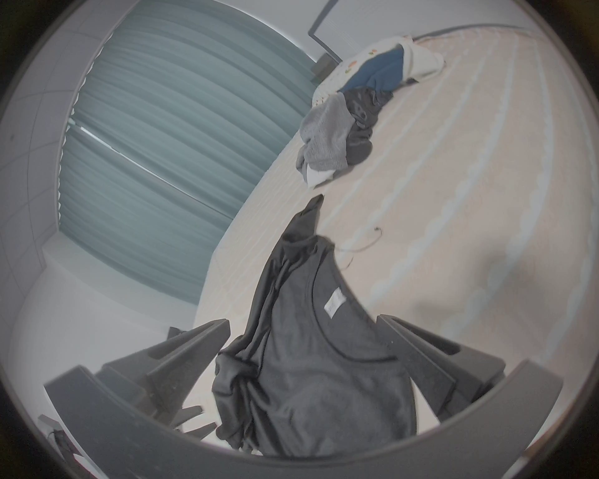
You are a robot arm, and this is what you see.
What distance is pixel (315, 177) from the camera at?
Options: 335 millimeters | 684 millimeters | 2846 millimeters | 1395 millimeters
335 millimeters

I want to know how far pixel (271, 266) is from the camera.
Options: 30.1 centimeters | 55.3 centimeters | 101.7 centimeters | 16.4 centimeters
30.1 centimeters

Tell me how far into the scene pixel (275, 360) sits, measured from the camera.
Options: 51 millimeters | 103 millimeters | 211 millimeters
211 millimeters

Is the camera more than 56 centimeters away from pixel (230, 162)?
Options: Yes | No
Yes

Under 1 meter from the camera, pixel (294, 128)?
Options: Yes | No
No

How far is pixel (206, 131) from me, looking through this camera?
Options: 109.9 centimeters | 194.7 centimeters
109.9 centimeters

